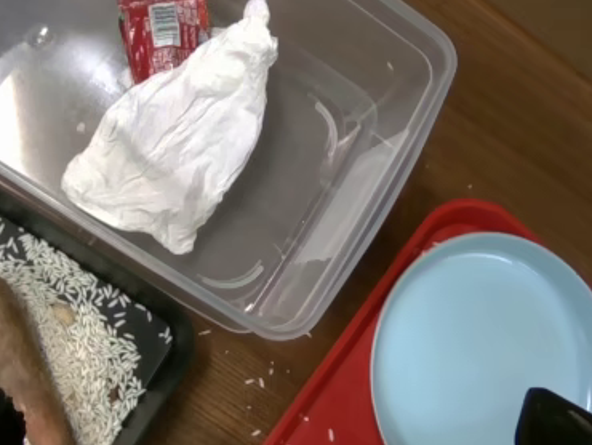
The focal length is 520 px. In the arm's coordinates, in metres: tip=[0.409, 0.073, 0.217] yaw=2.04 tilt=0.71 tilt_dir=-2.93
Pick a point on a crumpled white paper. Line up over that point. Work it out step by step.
Crumpled white paper: at (183, 125)
Where the gripper would land: (186, 369)
Error right in the picture ≈ -0.010 m
Error up in the picture ≈ 0.137 m
Picture right, in the arm's axes = (cos(yaw), sin(yaw)) = (cos(2.04), sin(2.04)) = (-0.452, 0.892)
Picture up, in the arm's axes = (-sin(yaw), cos(yaw)) = (-0.892, -0.452)
Move = error right × picture right + error up × picture up = -0.010 × (-0.452, 0.892) + 0.137 × (-0.892, -0.452) = (-0.118, -0.071) m
New position = tip + move = (0.409, 0.073) + (-0.118, -0.071) = (0.291, 0.002) m
Length of the move = √((-0.118)² + (-0.071)²) = 0.138 m
Already lined up (within 0.02 m)? 0.138 ≥ 0.02, so no
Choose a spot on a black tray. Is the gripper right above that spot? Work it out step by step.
Black tray: at (164, 341)
Where the gripper would land: (186, 369)
Error right in the picture ≈ -0.014 m
Error up in the picture ≈ 0.016 m
Picture right, in the arm's axes = (cos(yaw), sin(yaw)) = (cos(2.04), sin(2.04)) = (-0.452, 0.892)
Picture up, in the arm's axes = (-sin(yaw), cos(yaw)) = (-0.892, -0.452)
Move = error right × picture right + error up × picture up = -0.014 × (-0.452, 0.892) + 0.016 × (-0.892, -0.452) = (-0.008, -0.020) m
New position = tip + move = (0.409, 0.073) + (-0.008, -0.020) = (0.401, 0.053) m
Length of the move = √((-0.008)² + (-0.020)²) = 0.022 m
Lined up (within 0.02 m)? 0.022 ≥ 0.02, so no
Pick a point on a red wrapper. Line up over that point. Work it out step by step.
Red wrapper: at (162, 26)
Where the gripper would land: (186, 369)
Error right in the picture ≈ -0.026 m
Error up in the picture ≈ 0.204 m
Picture right, in the arm's axes = (cos(yaw), sin(yaw)) = (cos(2.04), sin(2.04)) = (-0.452, 0.892)
Picture up, in the arm's axes = (-sin(yaw), cos(yaw)) = (-0.892, -0.452)
Move = error right × picture right + error up × picture up = -0.026 × (-0.452, 0.892) + 0.204 × (-0.892, -0.452) = (-0.170, -0.115) m
New position = tip + move = (0.409, 0.073) + (-0.170, -0.115) = (0.239, -0.042) m
Length of the move = √((-0.170)² + (-0.115)²) = 0.205 m
Already lined up (within 0.02 m)? 0.205 ≥ 0.02, so no
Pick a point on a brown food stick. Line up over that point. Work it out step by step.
Brown food stick: at (13, 367)
Where the gripper would land: (186, 369)
Error right in the picture ≈ -0.090 m
Error up in the picture ≈ 0.002 m
Picture right, in the arm's axes = (cos(yaw), sin(yaw)) = (cos(2.04), sin(2.04)) = (-0.452, 0.892)
Picture up, in the arm's axes = (-sin(yaw), cos(yaw)) = (-0.892, -0.452)
Move = error right × picture right + error up × picture up = -0.090 × (-0.452, 0.892) + 0.002 × (-0.892, -0.452) = (0.039, -0.081) m
New position = tip + move = (0.409, 0.073) + (0.039, -0.081) = (0.448, -0.008) m
Length of the move = √(0.039² + (-0.081)²) = 0.090 m
Already lined up (within 0.02 m)? 0.090 ≥ 0.02, so no
